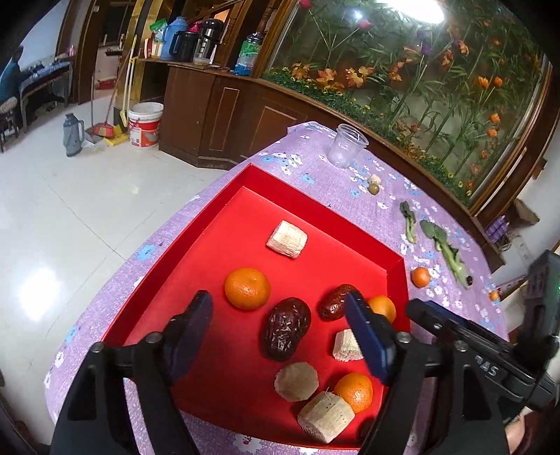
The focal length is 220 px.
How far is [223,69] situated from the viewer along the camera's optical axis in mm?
1048

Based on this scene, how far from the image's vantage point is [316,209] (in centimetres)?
24.8

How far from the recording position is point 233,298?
147 millimetres

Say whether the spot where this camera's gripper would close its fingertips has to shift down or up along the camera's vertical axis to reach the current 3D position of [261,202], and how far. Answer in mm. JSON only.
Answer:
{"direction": "up", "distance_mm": 74}

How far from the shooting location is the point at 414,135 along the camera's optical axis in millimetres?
1066

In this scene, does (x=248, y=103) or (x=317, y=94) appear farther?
(x=248, y=103)

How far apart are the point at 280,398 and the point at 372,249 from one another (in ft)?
0.68

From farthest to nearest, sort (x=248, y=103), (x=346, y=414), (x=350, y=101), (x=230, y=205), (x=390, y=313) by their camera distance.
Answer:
(x=248, y=103) > (x=350, y=101) > (x=230, y=205) > (x=390, y=313) > (x=346, y=414)

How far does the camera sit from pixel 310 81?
3.451 ft

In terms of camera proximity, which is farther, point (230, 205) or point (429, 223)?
point (429, 223)

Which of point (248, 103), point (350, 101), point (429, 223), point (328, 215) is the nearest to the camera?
point (328, 215)

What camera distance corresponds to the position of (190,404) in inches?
3.95

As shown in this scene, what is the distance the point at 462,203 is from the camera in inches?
44.25

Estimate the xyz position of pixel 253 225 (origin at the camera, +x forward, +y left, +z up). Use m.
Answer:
(0.223, 0.027, 0.010)

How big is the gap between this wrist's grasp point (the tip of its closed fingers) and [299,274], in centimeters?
8.0

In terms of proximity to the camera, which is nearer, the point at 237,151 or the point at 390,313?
the point at 390,313

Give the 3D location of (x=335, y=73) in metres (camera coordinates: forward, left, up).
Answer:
(0.971, -0.330, 0.956)

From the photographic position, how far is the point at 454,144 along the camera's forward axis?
3.239 feet

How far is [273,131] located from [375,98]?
691mm

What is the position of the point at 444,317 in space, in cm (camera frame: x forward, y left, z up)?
(12.2, -12.9, -6.4)

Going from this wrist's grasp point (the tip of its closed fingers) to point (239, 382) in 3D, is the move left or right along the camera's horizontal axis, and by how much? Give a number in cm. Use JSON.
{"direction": "left", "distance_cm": 2.8}

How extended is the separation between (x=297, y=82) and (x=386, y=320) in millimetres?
1395

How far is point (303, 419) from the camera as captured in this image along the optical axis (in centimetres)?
10.3

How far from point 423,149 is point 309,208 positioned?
1.34m

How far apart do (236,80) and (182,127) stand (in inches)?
20.10

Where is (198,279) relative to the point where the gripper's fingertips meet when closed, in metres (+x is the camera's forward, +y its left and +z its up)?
(0.031, 0.064, 0.000)

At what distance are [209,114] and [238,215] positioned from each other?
4.263 feet
